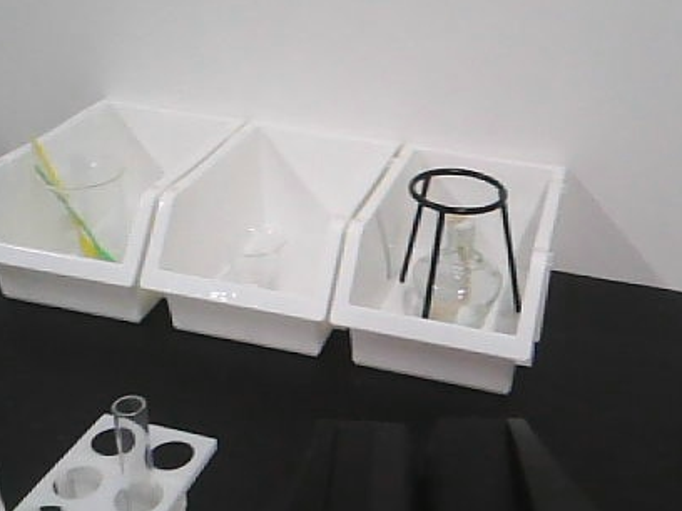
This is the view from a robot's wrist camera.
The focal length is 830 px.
Which would the camera see as farther away: point (602, 64) or point (259, 505)? Use a full sentence.
Answer: Comparing point (259, 505) and point (602, 64), the more distant object is point (602, 64).
Camera-to-point (417, 45) range in centimeters? Use a full sentence.
Answer: Point (417, 45) is at a depth of 76.3 cm.
Give the depth of point (542, 10) relative to the camera. Answer in centimeters. Use a full sentence.
Answer: Looking through the camera, point (542, 10) is about 71.3 cm away.
Which has more distance from the camera: point (430, 451) or point (266, 493)? Use a full sentence.
Answer: Measured from the camera, the farther of point (266, 493) and point (430, 451) is point (266, 493).
What depth does the camera see point (519, 391) at in centimeters? Use a full sentence.
Answer: The range from the camera to point (519, 391) is 65.4 cm.
Distance, point (542, 10) to point (430, 451) in centimeters? Use a full sentence.
Answer: The distance from point (542, 10) to point (430, 451) is 67.3 cm.
